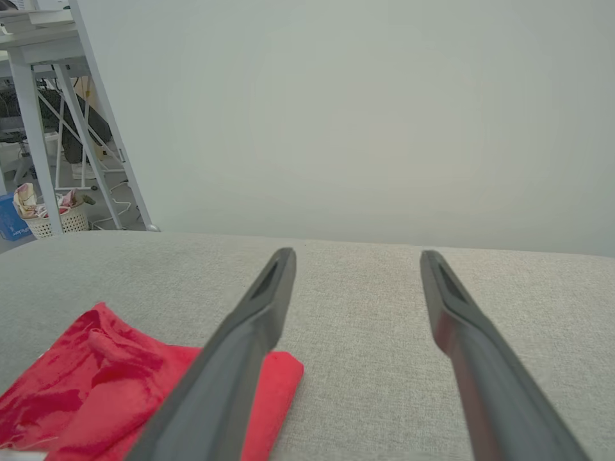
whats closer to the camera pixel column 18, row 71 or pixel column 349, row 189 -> pixel column 349, row 189
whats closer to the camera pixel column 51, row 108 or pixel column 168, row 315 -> pixel column 168, row 315
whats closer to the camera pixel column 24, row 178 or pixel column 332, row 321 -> pixel column 332, row 321
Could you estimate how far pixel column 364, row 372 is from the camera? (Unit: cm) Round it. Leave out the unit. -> 26
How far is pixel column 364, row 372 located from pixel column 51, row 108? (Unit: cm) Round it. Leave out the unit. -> 284
